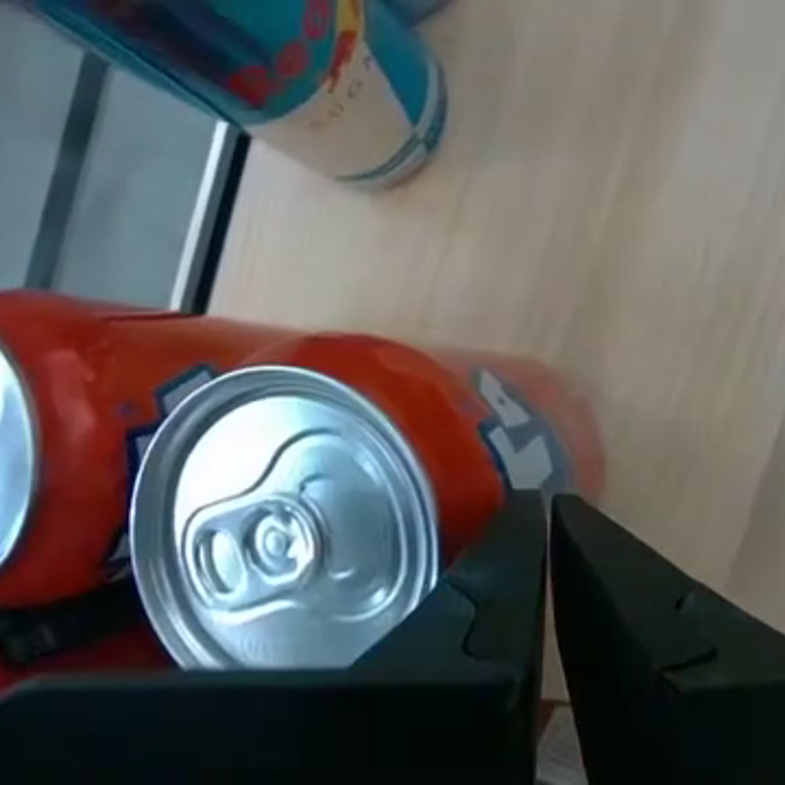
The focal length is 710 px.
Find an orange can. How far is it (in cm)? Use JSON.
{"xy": [7, 393], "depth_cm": 12.4}
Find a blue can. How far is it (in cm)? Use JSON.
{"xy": [308, 68], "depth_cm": 15.9}
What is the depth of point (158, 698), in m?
0.034
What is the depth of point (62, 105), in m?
1.398
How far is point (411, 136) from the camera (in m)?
0.210
